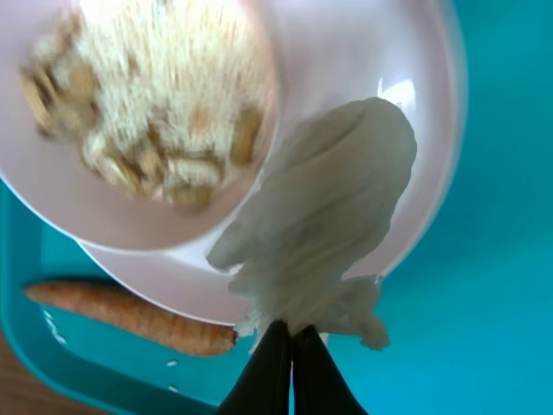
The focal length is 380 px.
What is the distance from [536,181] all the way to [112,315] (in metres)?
0.211

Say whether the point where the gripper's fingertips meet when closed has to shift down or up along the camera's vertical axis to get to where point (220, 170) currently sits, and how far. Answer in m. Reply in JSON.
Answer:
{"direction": "up", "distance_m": 0.050}

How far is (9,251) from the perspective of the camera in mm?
208

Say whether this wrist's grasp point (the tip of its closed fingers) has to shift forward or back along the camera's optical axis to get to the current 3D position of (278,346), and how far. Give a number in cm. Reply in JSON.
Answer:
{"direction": "back", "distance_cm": 1.7}

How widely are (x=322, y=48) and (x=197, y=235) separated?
91 millimetres

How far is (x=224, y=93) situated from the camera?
0.154m

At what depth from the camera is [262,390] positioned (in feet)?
0.200

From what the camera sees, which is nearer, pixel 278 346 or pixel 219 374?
pixel 278 346

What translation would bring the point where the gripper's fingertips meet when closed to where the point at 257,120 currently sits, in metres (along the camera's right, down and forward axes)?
(-0.011, -0.070, 0.062)

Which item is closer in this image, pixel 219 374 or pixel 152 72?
pixel 152 72

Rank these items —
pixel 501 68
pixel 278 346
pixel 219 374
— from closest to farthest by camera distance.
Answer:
pixel 278 346 < pixel 501 68 < pixel 219 374

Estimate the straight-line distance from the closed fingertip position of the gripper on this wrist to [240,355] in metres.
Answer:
0.130

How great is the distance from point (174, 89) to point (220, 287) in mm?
96

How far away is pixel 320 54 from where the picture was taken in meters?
0.155

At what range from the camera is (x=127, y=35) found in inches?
6.07

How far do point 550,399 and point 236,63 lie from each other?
8.71 inches

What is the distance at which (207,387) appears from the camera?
0.224 m

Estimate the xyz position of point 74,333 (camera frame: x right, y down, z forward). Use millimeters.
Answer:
(-124, 78, 234)

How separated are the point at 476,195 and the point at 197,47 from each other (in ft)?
0.442

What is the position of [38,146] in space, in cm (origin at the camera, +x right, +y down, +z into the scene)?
(-10.0, -2.5, 16.0)

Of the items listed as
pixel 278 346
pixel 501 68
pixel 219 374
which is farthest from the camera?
pixel 219 374

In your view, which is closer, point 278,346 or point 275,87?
point 278,346

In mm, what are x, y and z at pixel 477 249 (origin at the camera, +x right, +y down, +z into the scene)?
(93, 20, 169)

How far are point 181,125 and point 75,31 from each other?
0.058m

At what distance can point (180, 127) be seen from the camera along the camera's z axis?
15.6 cm

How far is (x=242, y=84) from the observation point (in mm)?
154

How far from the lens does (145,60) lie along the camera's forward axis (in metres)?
0.153
